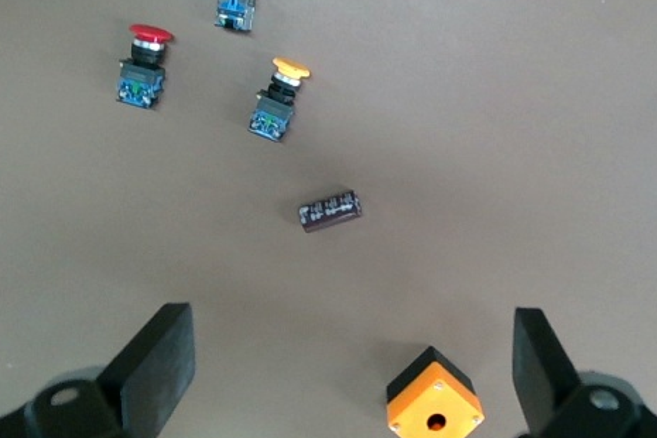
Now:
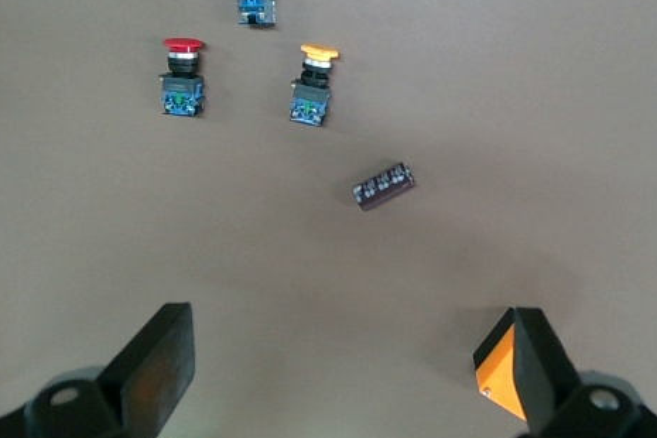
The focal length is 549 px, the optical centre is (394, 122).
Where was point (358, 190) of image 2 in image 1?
[304, 211]
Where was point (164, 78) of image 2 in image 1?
[124, 64]
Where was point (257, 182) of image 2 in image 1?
[202, 186]
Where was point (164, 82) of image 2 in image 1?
[123, 68]
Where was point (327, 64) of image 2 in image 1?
[296, 82]
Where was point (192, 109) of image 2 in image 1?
[148, 101]
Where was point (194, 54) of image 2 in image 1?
[160, 45]
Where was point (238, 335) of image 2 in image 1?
hidden
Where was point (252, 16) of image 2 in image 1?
[229, 20]
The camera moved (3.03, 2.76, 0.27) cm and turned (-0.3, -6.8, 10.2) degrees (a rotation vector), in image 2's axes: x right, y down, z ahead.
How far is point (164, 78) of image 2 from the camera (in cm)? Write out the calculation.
Match in image 1: (124, 64)
Lens distortion: small
With the camera's turn undone = (124, 64) rotated by (0.3, 6.8, -10.2) degrees = (195, 105)
Disparity in x = 195 − 164 = 31 px
Pixels from centre = 195 − 394 = -199 px
Depth = (focal length × move right − pixels from centre × move ahead) ÷ disparity = (549 × 3.03 − (-199) × 0.27) ÷ 31 = (1663.47 − (-53.73)) ÷ 31 = 1717.2 ÷ 31 = 55.4 cm
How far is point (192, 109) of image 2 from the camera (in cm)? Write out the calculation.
Match in image 1: (148, 101)
Lens distortion: small
With the camera's turn undone = (148, 101) rotated by (0.3, 6.8, -10.2) degrees = (222, 135)
Disparity in x = 222 − 192 = 30 px
Pixels from centre = 222 − 394 = -172 px
Depth = (focal length × move right − pixels from centre × move ahead) ÷ disparity = (549 × 3.03 − (-172) × 0.27) ÷ 30 = (1663.47 − (-46.44)) ÷ 30 = 1709.91 ÷ 30 = 57.0 cm
